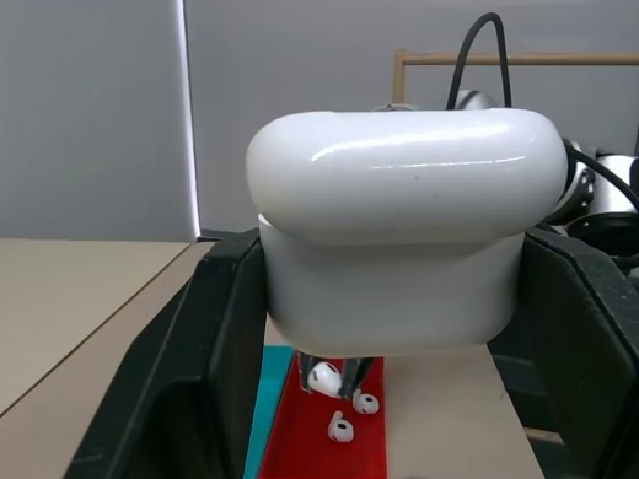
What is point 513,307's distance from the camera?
9.5cm

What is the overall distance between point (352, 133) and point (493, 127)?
2.3 centimetres

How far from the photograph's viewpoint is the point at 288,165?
75 mm

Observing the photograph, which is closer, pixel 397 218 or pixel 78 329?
pixel 397 218

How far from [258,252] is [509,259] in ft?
0.153

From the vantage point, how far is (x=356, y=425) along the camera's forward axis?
1.054 ft

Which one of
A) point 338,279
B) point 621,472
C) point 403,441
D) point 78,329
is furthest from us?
point 78,329

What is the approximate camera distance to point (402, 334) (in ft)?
0.308

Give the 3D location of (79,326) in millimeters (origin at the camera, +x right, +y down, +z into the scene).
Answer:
(-234, 84, 484)

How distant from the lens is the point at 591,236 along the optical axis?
1.118 feet

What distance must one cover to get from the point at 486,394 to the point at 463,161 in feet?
1.061

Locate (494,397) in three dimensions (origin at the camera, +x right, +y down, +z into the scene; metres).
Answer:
(0.128, 0.115, 0.351)

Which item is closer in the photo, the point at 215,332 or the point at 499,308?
the point at 215,332

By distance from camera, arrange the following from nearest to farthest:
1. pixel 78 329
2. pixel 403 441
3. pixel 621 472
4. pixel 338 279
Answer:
pixel 621 472, pixel 338 279, pixel 403 441, pixel 78 329

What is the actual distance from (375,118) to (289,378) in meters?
0.286

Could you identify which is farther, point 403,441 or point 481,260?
point 403,441

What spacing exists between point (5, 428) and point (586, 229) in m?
0.432

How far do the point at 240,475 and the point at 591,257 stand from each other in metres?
0.065

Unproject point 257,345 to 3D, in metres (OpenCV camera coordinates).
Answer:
(-0.011, 0.020, 0.091)

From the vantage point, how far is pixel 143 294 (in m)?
0.557

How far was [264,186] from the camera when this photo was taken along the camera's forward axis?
0.077m

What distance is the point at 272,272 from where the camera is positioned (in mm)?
93

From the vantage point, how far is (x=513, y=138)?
0.074 meters
